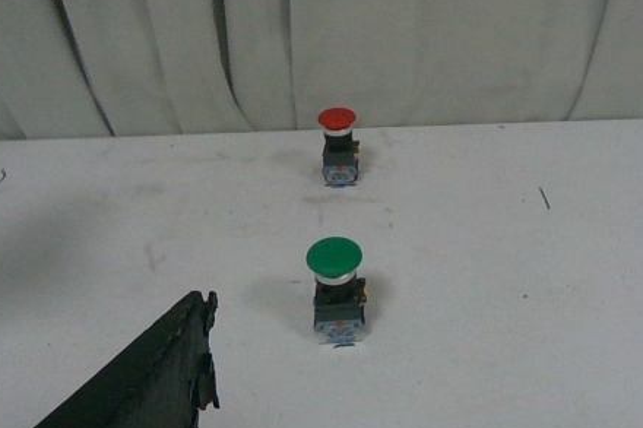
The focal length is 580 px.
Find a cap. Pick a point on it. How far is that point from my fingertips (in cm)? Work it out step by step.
Where the fingertips would meet: pixel (424, 294), depth: about 10.0 cm
Cap: pixel (333, 257), depth: about 39.1 cm
Forward = object depth - fingertip depth = 39.1 - 10.0 = 29.1 cm
Right of the fingertips: about -3.8 cm
Down from the fingertips: about 4.1 cm
Distance = sqrt(forward^2 + right^2 + down^2) = sqrt(29.1^2 + (-3.8)^2 + 4.1^2) = 29.6 cm
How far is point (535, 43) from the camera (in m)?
0.648
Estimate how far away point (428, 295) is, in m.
0.470
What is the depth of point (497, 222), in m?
0.551
